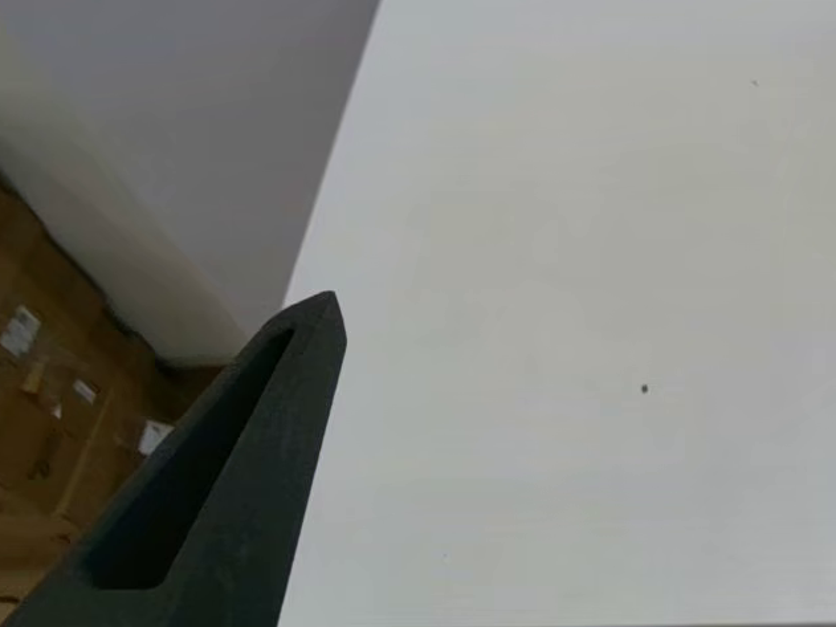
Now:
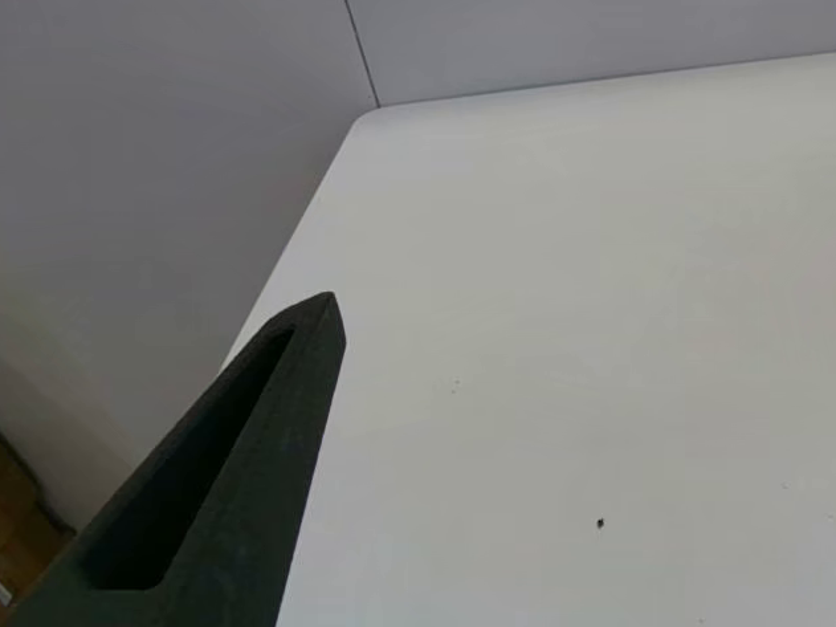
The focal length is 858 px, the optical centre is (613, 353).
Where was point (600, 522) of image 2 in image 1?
[644, 388]
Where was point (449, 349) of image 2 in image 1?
[506, 223]
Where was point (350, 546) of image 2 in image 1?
[438, 404]
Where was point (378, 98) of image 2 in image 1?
out of view
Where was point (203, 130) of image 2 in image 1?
out of view
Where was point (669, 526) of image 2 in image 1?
[700, 394]
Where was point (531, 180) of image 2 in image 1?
[572, 43]
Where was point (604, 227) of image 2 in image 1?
[643, 99]
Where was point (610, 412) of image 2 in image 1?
[650, 290]
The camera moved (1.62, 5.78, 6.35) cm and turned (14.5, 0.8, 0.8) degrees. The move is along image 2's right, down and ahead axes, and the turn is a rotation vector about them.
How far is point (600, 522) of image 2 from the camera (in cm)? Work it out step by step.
Match in image 1: (644, 388)
Lens distortion: small
With the camera's turn undone = (644, 388) rotated by (-14.5, -0.8, -0.8) degrees = (635, 612)
Disparity in y = 612 − 522 = 90 px
Pixels from centre = 612 − 353 = 259 px
Depth = (focal length × move down − pixels from centre × move ahead) ÷ disparity = (858 × 5.78 − 259 × 6.35) ÷ 90 = (4959.24 − 1644.65) ÷ 90 = 3314.59 ÷ 90 = 36.8 cm
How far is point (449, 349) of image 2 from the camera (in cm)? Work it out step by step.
Match in image 1: (506, 223)
Lens distortion: small
With the camera's turn undone = (506, 223) rotated by (-14.5, -0.8, -0.8) degrees = (494, 443)
Disparity in y = 443 − 349 = 94 px
Pixels from centre = 443 − 353 = 90 px
Depth = (focal length × move down − pixels from centre × move ahead) ÷ disparity = (858 × 5.78 − 90 × 6.35) ÷ 94 = (4959.24 − 571.5) ÷ 94 = 4387.74 ÷ 94 = 46.7 cm
